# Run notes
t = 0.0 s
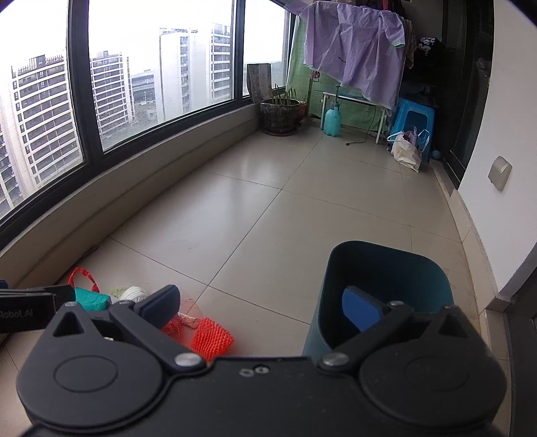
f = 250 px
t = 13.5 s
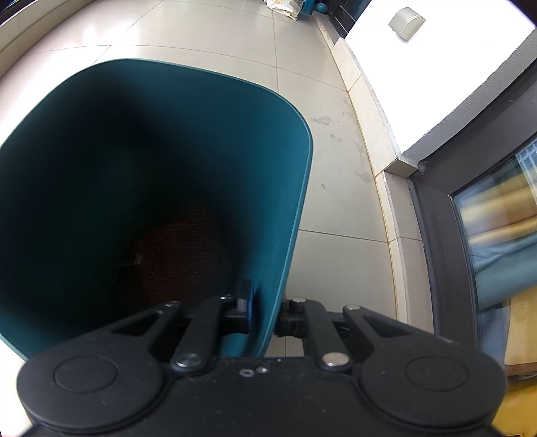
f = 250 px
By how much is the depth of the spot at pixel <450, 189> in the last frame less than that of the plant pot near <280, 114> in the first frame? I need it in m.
1.12 m.
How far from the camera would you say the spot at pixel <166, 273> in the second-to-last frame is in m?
0.69 m.
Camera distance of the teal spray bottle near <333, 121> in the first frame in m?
1.68 m.
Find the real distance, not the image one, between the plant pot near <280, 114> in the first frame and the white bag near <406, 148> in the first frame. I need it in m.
0.86 m.
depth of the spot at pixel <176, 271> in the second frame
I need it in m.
0.29 m.
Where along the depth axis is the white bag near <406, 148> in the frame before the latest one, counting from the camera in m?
1.35 m.
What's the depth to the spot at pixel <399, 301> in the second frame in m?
0.47 m.
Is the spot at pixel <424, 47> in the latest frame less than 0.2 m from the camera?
No.
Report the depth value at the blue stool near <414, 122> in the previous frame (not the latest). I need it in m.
1.44 m.
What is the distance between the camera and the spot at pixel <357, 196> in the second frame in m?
0.56 m.
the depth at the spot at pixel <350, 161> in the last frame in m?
0.60 m.
